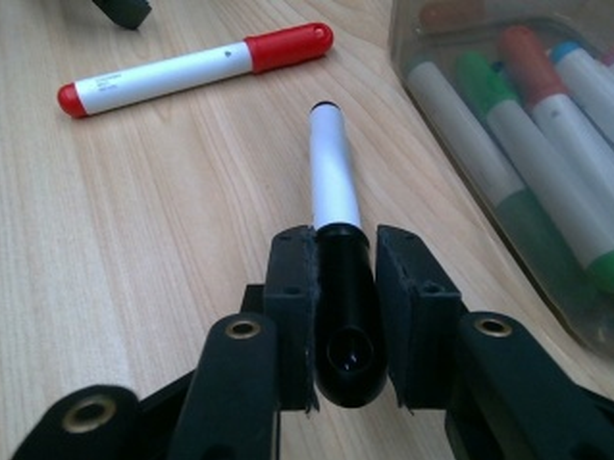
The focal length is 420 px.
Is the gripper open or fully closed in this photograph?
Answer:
The gripper is partly open, with an object between its jaws.
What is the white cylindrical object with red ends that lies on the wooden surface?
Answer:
It is a marker pen with a red cap.
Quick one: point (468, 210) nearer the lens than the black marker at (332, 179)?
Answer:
No
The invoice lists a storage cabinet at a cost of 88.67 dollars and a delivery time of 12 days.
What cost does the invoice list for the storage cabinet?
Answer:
The invoice lists a cost of 88.67 dollars for the storage cabinet.
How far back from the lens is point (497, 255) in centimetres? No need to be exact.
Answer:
17 centimeters
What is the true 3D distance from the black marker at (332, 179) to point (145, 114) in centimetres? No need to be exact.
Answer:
11 centimeters
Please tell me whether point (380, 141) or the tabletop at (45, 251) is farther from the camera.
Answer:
Point (380, 141)
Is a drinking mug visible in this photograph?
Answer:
No, no drinking mug is visible.
